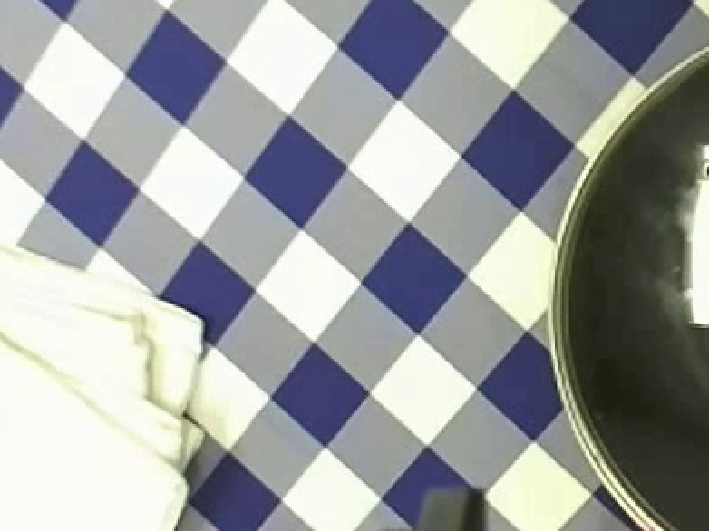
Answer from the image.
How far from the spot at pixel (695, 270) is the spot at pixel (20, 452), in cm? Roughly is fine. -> Estimated: 40 cm.
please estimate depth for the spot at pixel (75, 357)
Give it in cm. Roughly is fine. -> Roughly 76 cm from the viewpoint.
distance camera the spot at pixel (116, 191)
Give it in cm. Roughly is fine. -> It's about 76 cm away.
